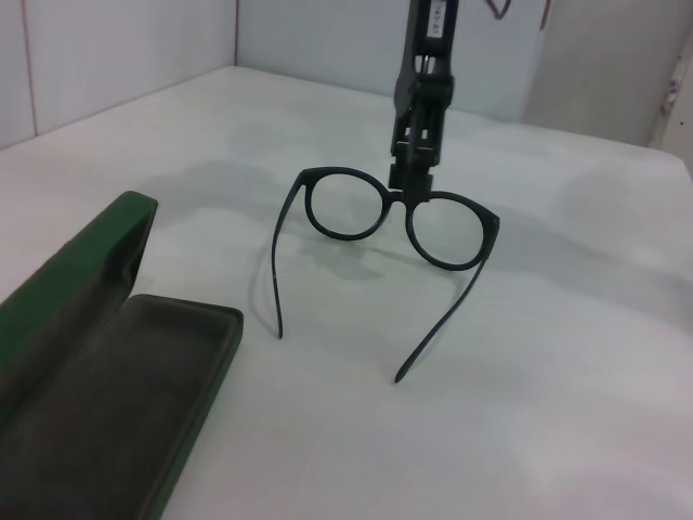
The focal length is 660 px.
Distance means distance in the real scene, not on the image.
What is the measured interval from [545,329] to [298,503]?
0.209m

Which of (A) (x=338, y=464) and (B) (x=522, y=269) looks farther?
(B) (x=522, y=269)

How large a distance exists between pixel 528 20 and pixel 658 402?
539 mm

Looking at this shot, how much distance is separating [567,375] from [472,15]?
0.534 meters

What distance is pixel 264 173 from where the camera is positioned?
0.578 meters

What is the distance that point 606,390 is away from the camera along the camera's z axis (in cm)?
36.5

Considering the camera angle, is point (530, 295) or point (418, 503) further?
point (530, 295)

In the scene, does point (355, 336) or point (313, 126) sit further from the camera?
point (313, 126)

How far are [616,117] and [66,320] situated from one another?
5.835 feet

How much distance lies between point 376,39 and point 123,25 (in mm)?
310

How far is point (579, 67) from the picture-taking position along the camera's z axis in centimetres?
169.4

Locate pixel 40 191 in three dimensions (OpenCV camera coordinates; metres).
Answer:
(-0.220, -0.053, 0.491)

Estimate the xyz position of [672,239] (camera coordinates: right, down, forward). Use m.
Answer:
(0.280, -0.019, 0.560)

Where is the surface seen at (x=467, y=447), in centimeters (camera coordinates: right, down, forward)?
(6.0, 8.7, 31.3)

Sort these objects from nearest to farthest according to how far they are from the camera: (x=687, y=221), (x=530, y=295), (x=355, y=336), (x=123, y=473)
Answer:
(x=123, y=473), (x=355, y=336), (x=530, y=295), (x=687, y=221)

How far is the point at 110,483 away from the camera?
0.837 ft

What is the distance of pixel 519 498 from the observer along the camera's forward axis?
28.9 cm

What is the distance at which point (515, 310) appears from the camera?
1.410 feet

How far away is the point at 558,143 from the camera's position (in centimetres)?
76.6

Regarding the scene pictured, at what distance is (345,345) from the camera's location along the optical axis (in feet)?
1.228

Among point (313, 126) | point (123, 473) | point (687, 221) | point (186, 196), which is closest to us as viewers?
point (123, 473)

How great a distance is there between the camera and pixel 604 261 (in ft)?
1.669

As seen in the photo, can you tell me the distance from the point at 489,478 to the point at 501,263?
0.217 metres
